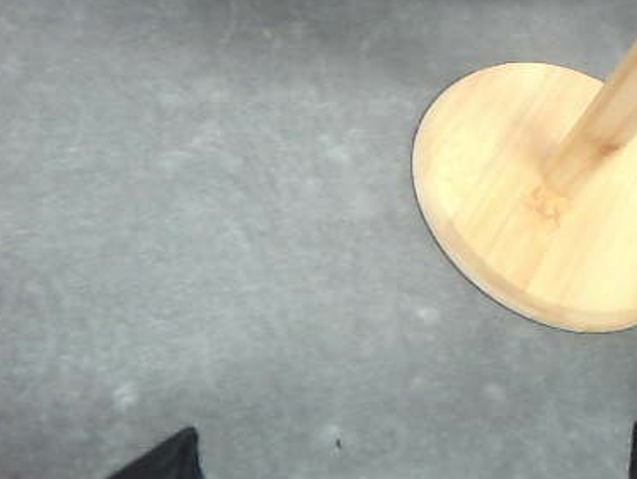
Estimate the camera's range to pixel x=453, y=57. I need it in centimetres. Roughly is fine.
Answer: 41
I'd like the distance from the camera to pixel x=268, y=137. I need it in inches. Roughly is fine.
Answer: 14
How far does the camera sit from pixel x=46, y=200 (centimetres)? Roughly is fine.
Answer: 33
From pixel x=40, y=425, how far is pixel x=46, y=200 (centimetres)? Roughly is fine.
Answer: 9
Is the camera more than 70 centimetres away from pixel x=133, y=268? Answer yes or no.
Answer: no
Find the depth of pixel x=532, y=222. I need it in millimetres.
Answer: 354
